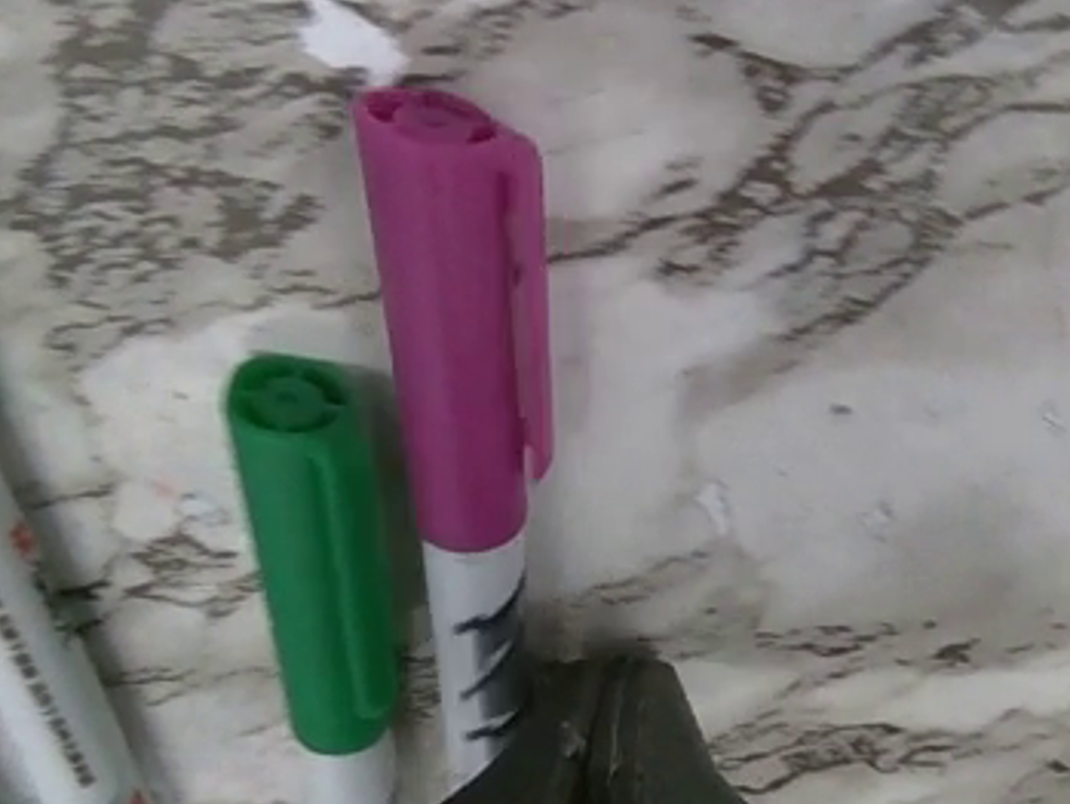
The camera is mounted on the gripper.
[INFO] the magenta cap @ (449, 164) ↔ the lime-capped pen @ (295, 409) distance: 3 cm
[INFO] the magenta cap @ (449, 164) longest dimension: 4 cm
